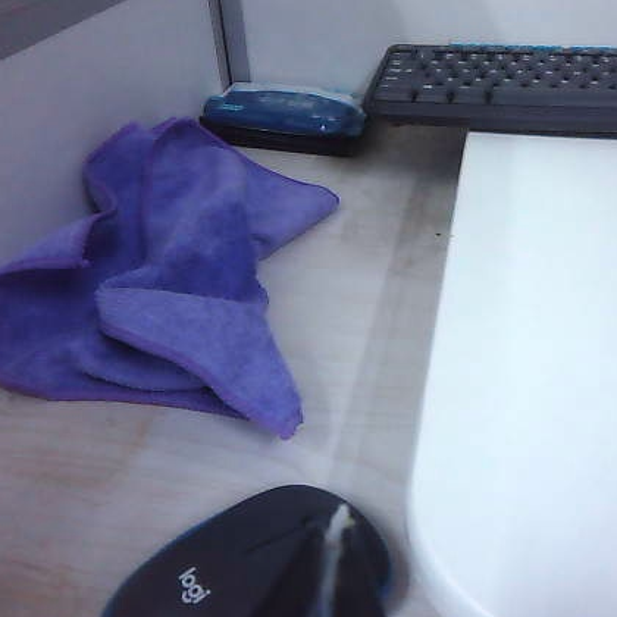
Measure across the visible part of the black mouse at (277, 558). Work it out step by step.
Physical size ≈ 7.8 cm
Edges: (150, 558), (388, 558)
Apparent size = 388 - 150 = 238 px
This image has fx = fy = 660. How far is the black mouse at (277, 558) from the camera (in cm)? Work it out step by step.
Distance from the camera = focal length · physical size / apparent size = 660 · 7.8 / 238 = 21.6 cm
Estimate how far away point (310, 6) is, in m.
0.530
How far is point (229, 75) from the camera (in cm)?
56.8
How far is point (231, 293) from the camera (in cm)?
34.8
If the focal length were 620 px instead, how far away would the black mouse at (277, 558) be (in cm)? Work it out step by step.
Distance from the camera = focal length · physical size / apparent size = 620 · 7.8 / 238 = 20.3 cm
